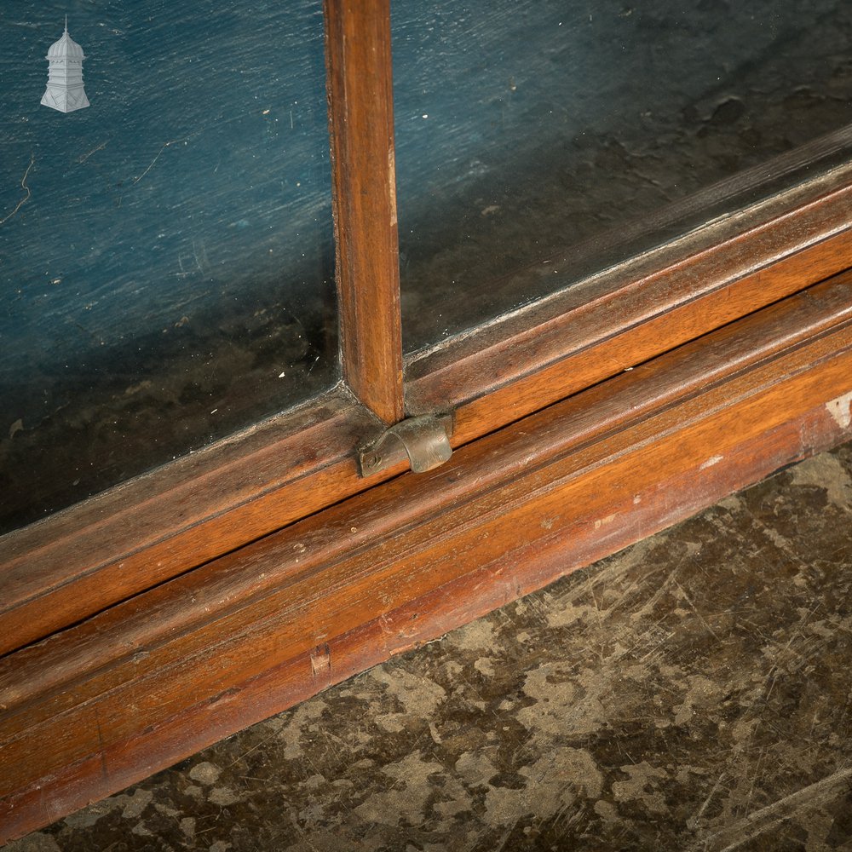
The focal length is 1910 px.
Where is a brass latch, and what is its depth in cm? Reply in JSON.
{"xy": [410, 445], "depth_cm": 100.0}
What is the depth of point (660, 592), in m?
1.09
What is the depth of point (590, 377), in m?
1.07
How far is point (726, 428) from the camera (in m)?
1.13
